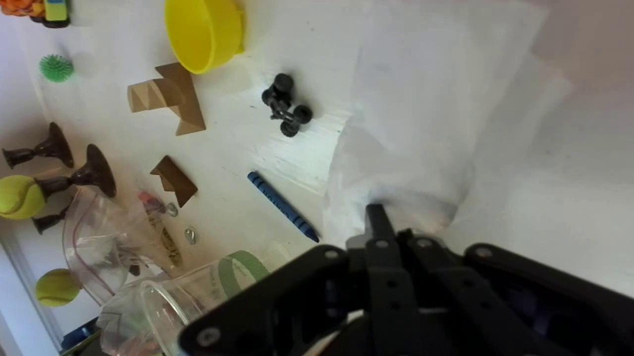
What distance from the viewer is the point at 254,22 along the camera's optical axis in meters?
0.26

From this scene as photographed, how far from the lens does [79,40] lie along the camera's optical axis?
48.3 cm

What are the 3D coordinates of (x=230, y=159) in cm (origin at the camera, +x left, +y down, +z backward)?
(8.6, -2.0, -34.8)

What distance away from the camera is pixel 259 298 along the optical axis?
0.321 ft

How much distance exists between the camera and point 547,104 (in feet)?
0.52

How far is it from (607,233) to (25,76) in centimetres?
89.7

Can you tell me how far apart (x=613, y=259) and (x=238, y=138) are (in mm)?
271

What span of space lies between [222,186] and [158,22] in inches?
6.53

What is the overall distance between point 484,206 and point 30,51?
2.573 ft

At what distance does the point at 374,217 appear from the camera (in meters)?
0.15

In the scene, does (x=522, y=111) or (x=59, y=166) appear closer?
(x=522, y=111)

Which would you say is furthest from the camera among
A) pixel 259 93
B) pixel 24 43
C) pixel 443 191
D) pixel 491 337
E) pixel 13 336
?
pixel 13 336

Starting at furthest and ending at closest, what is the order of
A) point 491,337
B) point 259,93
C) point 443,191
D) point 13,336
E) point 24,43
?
point 13,336 > point 24,43 > point 259,93 > point 443,191 > point 491,337

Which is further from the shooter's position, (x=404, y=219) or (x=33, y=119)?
(x=33, y=119)

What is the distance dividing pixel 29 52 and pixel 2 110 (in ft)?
0.41

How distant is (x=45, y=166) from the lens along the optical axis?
2.486 ft

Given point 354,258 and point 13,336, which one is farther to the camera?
point 13,336

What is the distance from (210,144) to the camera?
362mm

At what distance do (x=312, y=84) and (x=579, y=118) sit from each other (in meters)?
0.15

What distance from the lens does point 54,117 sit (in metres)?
0.71

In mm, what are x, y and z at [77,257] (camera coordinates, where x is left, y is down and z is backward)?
(296, 95, -443)

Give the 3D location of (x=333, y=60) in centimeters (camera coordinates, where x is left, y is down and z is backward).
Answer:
(-0.8, -7.4, -22.4)

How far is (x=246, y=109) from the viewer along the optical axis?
300mm
